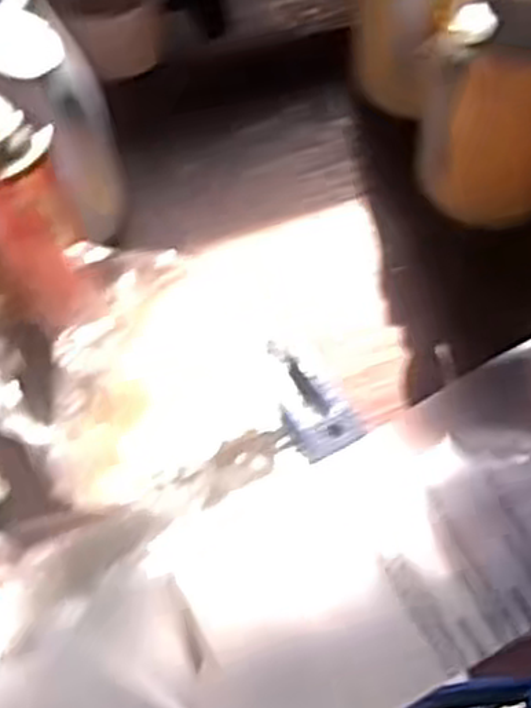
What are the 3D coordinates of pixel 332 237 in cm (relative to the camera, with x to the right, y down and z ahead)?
(6.3, -10.6, 92.6)

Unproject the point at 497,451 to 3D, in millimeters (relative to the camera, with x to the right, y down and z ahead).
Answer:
(136, 56, 564)

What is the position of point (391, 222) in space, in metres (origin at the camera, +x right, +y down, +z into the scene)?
(0.118, -0.120, 0.921)

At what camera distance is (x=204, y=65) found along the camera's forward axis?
1.043 meters

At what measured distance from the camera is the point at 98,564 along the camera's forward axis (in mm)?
761

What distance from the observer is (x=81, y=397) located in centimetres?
75.0

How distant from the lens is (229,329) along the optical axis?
86.7 cm

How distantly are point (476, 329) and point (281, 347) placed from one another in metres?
0.175

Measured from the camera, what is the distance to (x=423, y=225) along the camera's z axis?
0.912m

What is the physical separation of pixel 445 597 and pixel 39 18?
1.629 feet

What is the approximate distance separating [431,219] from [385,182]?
59 millimetres

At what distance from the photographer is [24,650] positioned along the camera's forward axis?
732mm

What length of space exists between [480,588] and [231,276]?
0.443 metres

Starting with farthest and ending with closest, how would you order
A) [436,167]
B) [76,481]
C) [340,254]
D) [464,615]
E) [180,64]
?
[180,64], [340,254], [436,167], [76,481], [464,615]

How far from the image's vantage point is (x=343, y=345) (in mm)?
860

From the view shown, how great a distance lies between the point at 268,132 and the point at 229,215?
11.4 cm

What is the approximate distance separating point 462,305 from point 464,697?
0.357m

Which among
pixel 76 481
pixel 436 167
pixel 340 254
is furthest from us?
pixel 340 254

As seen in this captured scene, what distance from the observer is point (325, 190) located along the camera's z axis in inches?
37.51

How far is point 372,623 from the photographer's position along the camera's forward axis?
0.695 m

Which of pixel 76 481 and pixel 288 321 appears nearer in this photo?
pixel 76 481

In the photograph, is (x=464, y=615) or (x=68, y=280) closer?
(x=464, y=615)
